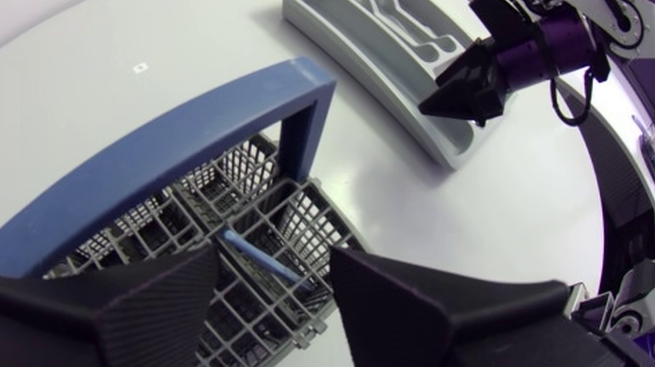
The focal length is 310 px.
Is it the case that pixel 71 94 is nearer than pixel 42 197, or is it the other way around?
pixel 42 197

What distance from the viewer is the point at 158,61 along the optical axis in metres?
0.340

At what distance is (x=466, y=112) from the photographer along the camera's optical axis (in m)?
0.271

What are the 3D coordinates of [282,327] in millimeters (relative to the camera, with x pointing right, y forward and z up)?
(-21, 147, -74)

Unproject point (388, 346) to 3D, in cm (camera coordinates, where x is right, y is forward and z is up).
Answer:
(1.6, 6.6, -3.8)

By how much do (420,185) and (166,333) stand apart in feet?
1.098

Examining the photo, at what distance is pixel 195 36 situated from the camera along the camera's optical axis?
0.374 m

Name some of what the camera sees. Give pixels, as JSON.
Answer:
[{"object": "basket", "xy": [163, 224]}, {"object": "thin blue stick", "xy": [260, 257]}]

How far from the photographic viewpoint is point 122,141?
0.066m

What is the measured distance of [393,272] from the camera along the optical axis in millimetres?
71

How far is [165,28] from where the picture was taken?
36.9 cm

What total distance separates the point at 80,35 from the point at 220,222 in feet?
1.421

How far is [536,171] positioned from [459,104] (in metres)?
0.293

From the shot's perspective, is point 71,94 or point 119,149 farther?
point 71,94

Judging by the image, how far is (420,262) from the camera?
315 mm

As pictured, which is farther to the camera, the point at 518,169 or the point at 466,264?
the point at 518,169

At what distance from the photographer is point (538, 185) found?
16.95 inches

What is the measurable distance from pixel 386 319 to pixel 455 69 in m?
0.335
